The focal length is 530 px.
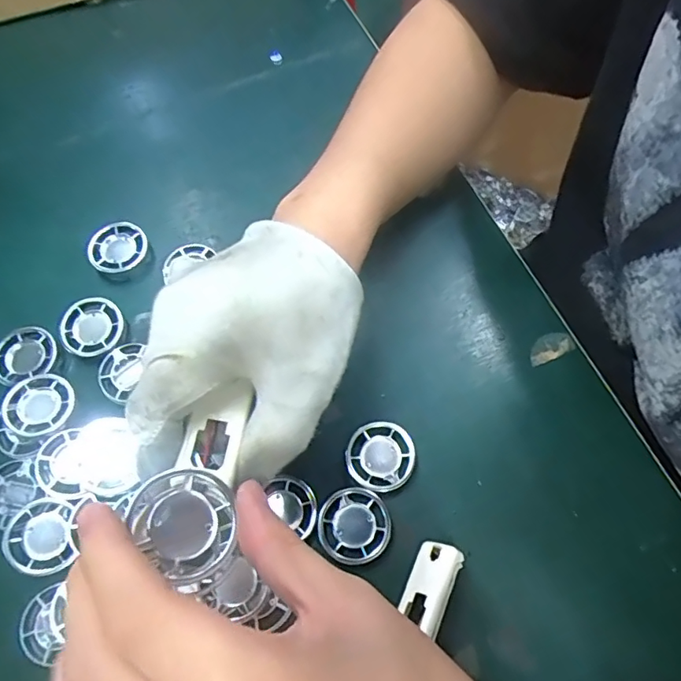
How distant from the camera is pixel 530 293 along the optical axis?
35.4 cm

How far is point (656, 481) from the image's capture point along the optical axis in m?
0.30

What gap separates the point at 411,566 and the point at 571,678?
9.4 centimetres

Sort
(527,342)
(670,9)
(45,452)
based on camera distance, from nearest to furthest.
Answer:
(670,9), (45,452), (527,342)

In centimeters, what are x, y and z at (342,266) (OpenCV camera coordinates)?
(0.1, -3.3, 23.6)

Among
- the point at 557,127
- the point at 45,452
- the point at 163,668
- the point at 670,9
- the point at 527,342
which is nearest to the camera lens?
the point at 163,668

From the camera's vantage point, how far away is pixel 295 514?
0.941 feet

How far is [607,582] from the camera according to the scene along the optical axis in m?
0.28

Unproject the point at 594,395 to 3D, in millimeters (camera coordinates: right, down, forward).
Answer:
(154, 33, 319)

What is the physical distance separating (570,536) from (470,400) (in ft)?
0.30

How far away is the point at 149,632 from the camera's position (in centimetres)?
13.2

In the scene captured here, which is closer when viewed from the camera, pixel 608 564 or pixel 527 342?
pixel 608 564

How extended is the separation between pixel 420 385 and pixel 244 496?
0.530 ft

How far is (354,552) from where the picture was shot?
0.28 m

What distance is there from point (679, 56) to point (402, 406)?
0.22 meters

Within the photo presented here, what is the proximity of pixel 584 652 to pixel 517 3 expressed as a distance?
0.35 meters

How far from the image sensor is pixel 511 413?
320 mm

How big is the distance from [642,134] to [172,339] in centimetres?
24.0

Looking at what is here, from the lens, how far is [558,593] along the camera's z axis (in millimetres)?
281

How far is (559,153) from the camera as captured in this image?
1.24 m

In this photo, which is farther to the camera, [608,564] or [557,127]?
[557,127]

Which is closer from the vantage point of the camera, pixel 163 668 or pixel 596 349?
pixel 163 668

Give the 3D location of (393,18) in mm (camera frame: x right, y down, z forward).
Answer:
(191, -1164, 1931)
